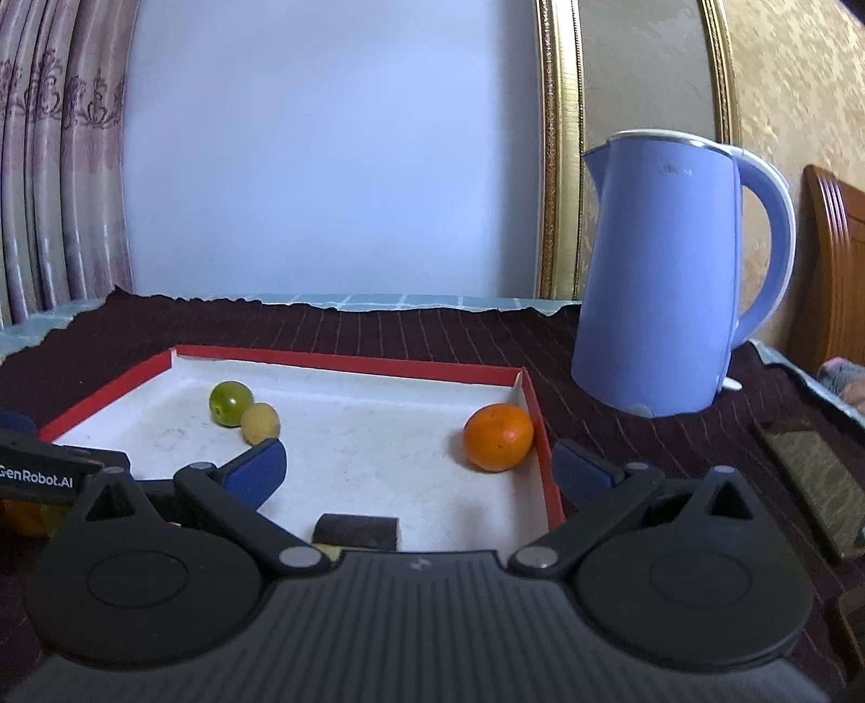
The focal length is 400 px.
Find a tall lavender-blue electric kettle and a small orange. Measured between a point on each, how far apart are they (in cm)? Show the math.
Tall lavender-blue electric kettle: at (659, 330), depth: about 27.1 cm
Small orange: at (500, 433), depth: about 21.9 cm
Gap across the image: about 15.1 cm
Depth gap = 27.1 - 21.9 = 5.2 cm
Straight-line distance = sqrt(gap across the image^2 + depth gap^2) = sqrt(15.1^2 + 5.2^2) = 16.0 cm
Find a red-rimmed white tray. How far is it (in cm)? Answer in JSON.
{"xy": [371, 435], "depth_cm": 26.6}
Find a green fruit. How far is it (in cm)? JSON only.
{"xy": [230, 399], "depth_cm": 26.2}
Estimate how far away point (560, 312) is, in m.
0.520
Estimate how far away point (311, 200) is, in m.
0.856
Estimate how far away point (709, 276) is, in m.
0.251
